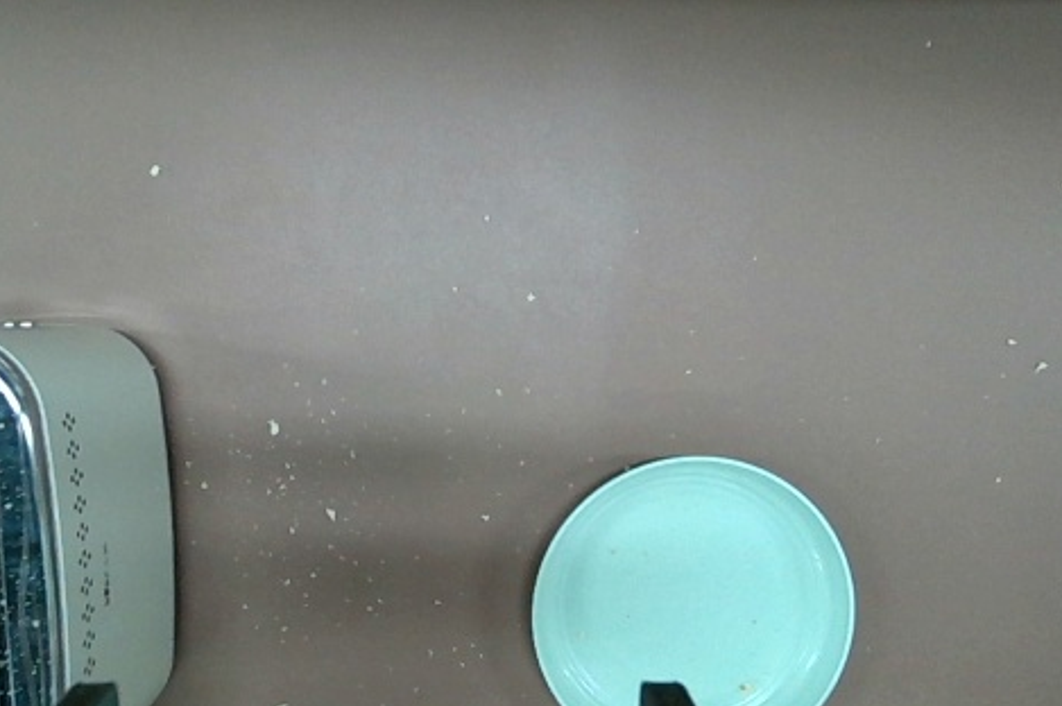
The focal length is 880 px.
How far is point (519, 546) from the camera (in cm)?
56.0
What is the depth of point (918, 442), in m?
0.553
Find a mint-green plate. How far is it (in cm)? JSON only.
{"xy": [694, 573], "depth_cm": 55.4}
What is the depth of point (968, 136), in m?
0.540
